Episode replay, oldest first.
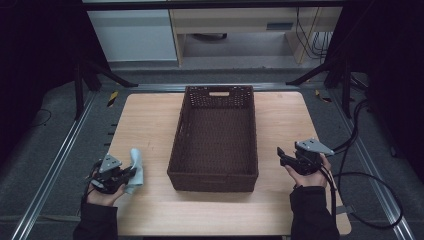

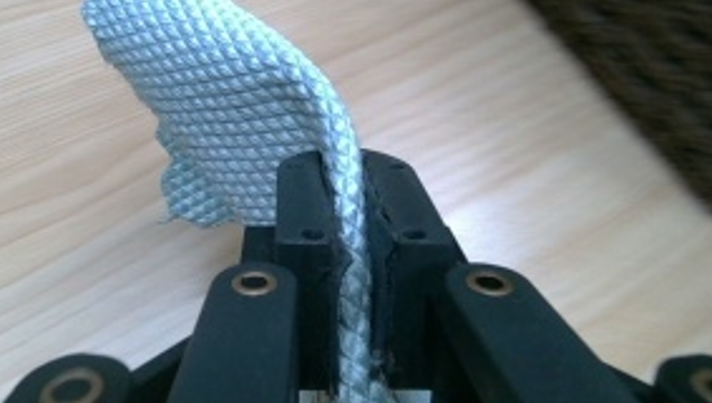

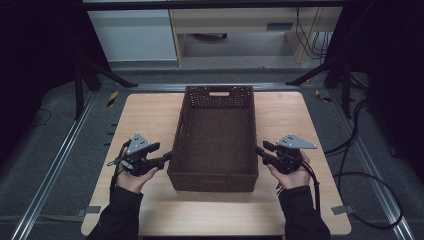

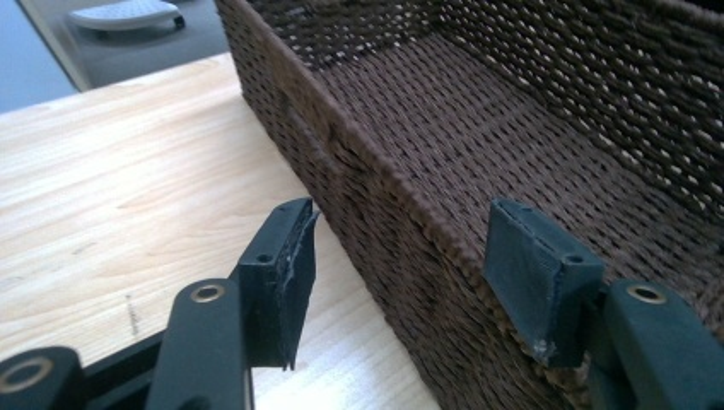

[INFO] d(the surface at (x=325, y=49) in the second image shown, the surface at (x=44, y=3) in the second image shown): 122 mm
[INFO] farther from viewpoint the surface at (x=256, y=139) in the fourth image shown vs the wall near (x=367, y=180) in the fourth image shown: the surface at (x=256, y=139) in the fourth image shown
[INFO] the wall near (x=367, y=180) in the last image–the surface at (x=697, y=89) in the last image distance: 241 mm
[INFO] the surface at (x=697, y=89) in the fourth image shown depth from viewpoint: 243 mm
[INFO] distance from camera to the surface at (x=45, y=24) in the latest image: 1092 mm
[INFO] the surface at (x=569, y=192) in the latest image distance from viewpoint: 281 mm
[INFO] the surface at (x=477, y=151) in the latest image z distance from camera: 309 mm
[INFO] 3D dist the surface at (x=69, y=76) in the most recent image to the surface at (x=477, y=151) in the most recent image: 1426 mm
